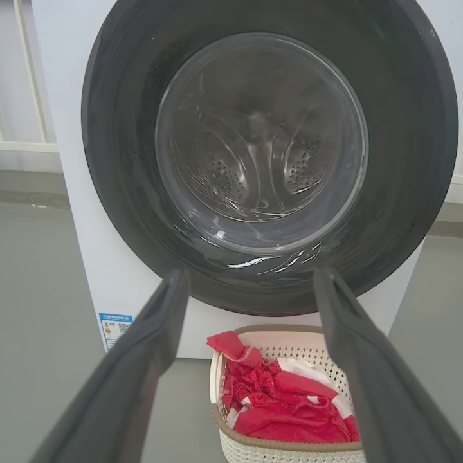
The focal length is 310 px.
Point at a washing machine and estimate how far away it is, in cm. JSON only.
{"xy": [258, 116], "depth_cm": 46.7}
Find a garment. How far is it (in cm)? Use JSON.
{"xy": [284, 402], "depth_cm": 56.9}
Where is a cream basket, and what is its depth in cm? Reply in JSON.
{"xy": [281, 341], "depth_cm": 63.2}
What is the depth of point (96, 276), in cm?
58.1
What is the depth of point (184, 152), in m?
0.507
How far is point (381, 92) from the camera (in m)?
0.396
